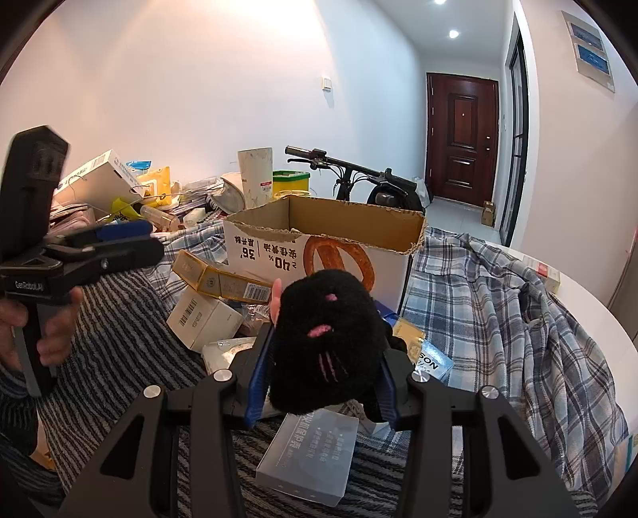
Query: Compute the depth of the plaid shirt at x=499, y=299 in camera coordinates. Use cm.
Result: It's roughly 25.9 centimetres from the lens.
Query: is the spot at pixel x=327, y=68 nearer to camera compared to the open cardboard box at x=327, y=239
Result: no
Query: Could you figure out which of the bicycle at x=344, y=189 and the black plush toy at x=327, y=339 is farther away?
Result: The bicycle.
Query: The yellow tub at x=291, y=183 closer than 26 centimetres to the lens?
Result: no
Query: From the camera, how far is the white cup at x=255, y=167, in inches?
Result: About 20.1 inches from the camera.
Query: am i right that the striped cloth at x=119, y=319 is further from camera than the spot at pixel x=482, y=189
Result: no
